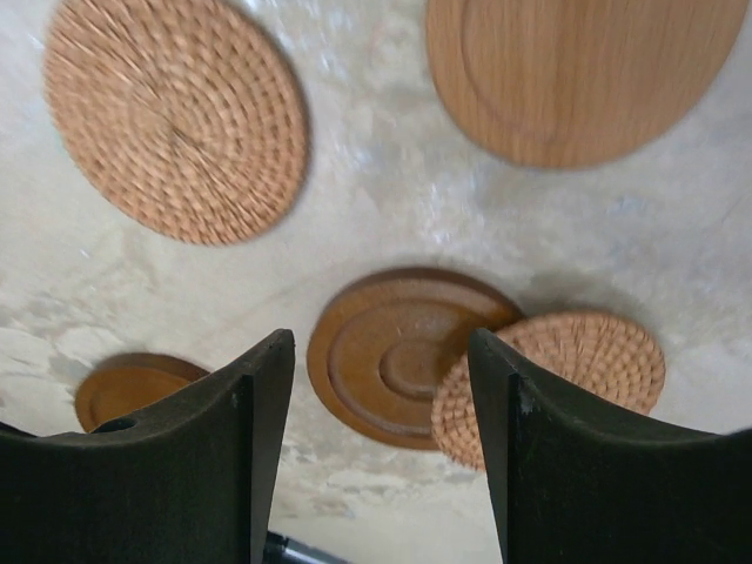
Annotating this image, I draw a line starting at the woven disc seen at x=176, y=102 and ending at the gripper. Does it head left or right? right
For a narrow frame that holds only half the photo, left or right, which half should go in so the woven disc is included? left
